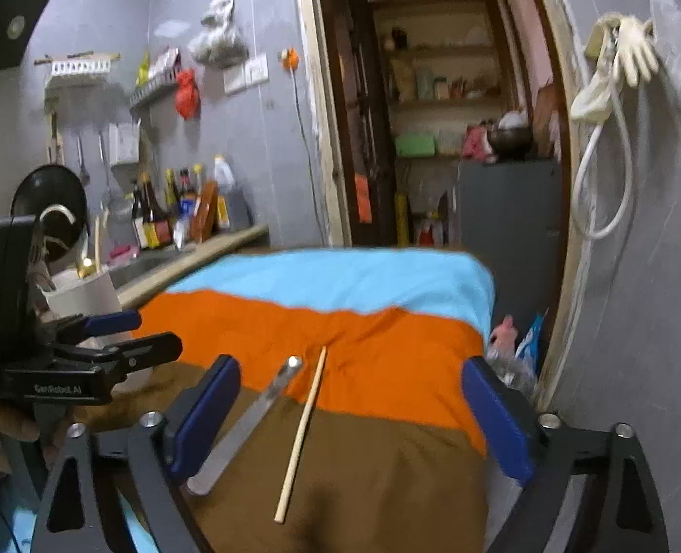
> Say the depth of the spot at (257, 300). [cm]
It's about 42.1 cm away.
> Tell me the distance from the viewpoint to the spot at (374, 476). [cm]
15.6 cm.
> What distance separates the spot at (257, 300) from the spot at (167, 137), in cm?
About 97.8 cm, straight-line.
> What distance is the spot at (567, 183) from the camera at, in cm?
64.1 cm, roughly.
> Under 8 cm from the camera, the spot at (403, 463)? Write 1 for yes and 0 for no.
0
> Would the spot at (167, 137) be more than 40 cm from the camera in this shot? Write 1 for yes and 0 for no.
1
